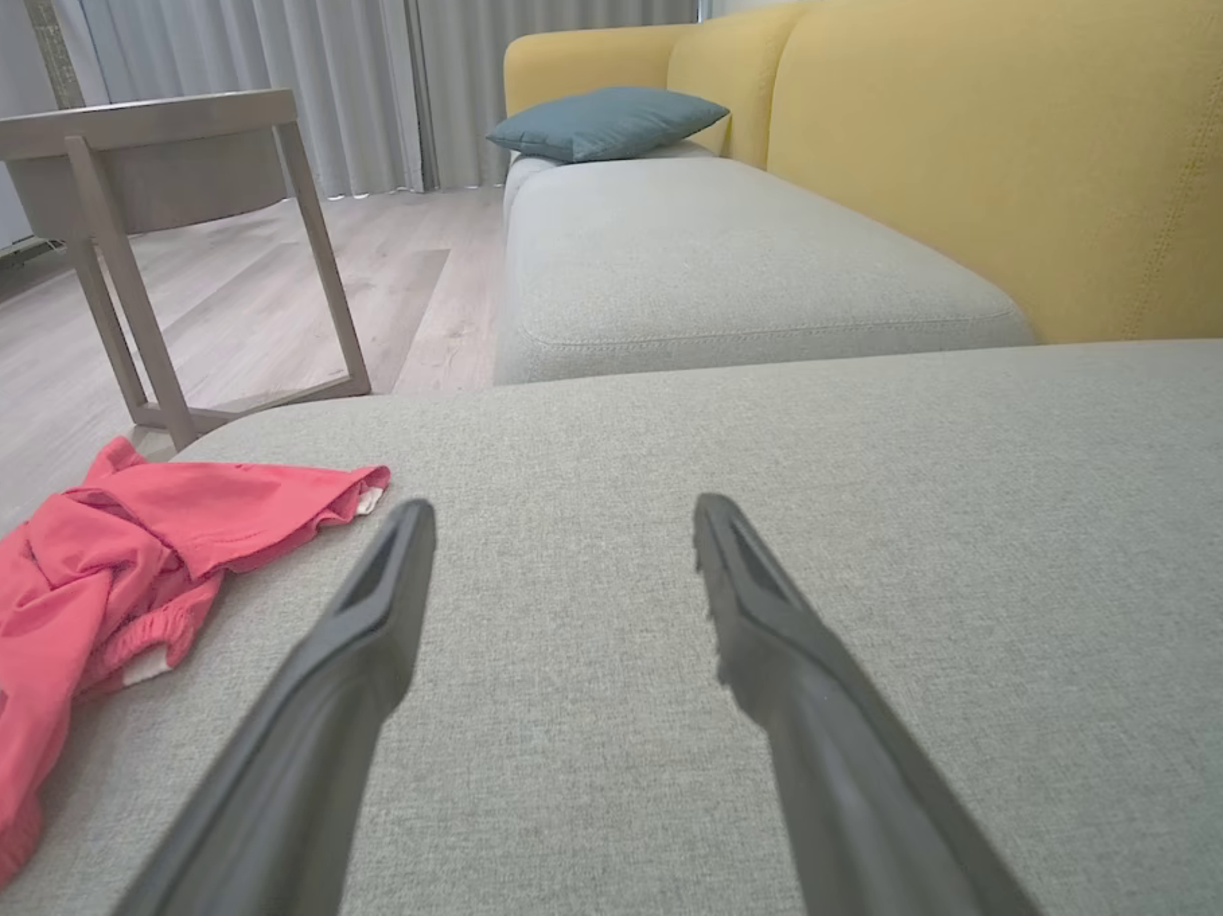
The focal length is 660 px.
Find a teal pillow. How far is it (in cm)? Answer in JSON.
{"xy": [611, 124], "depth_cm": 159.7}
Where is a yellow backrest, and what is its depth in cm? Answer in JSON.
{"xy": [1120, 117], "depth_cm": 59.0}
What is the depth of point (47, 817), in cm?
21.7
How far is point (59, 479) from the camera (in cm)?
113.9
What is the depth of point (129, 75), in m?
3.242
